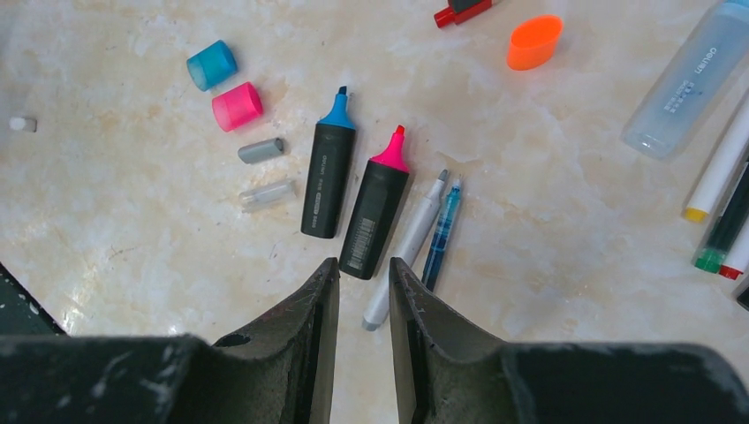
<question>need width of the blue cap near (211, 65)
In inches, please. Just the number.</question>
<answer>1.3</answer>
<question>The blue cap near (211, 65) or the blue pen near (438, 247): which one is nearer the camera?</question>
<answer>blue pen</answer>
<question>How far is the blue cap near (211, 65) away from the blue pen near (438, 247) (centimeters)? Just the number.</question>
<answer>20.6</answer>
